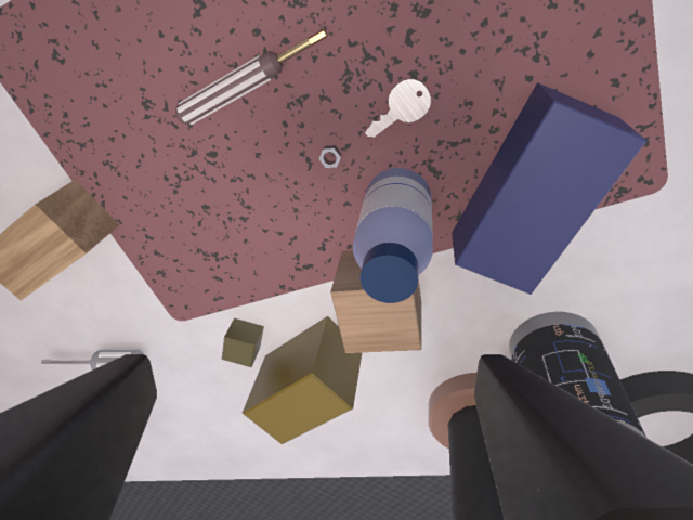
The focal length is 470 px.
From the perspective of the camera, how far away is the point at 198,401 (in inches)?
18.66

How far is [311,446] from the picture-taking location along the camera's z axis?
1.599 ft

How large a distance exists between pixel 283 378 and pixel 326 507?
194.9 centimetres

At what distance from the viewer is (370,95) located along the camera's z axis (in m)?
0.292

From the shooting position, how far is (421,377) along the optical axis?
0.413 metres

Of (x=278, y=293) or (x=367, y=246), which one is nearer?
(x=367, y=246)

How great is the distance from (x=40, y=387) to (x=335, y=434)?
1.036 ft

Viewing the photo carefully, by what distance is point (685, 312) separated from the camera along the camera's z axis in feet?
1.122

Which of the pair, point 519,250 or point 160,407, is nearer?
point 519,250

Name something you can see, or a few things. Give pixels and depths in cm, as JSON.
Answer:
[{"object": "screwdriver", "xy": [239, 82], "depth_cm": 28.5}, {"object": "box", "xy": [541, 187], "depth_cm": 26.2}, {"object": "nut", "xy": [326, 160], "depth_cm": 31.6}, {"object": "bottle", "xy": [394, 235], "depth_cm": 24.9}, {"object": "key", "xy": [403, 105], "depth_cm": 29.0}, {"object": "cube", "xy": [373, 316], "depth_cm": 31.5}]

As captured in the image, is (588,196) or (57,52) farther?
(57,52)

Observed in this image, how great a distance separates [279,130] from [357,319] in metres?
0.136

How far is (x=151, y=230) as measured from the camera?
37.0 cm

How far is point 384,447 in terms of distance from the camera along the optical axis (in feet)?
1.547

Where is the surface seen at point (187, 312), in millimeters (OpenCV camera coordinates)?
(-138, 46, 411)

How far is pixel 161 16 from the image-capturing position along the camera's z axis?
285 millimetres

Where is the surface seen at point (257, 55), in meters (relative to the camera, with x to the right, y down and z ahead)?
(-0.055, -0.125, 0.289)

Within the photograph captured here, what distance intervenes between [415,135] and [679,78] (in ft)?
0.489
